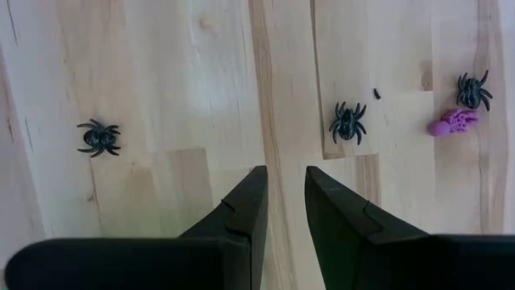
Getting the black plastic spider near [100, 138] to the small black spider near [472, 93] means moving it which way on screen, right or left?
right
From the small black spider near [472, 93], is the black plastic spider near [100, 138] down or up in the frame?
down
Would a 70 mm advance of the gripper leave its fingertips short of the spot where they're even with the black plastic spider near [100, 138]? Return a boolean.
true
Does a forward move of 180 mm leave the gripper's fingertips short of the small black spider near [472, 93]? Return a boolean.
false
